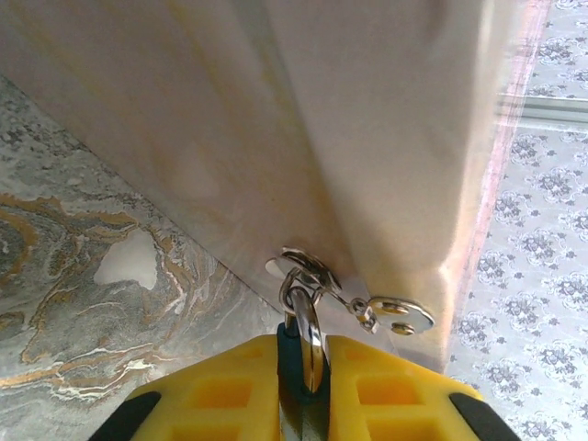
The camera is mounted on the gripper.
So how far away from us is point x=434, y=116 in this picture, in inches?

about 1.7 in

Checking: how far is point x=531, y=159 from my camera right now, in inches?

about 26.1 in

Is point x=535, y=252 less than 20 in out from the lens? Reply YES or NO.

NO

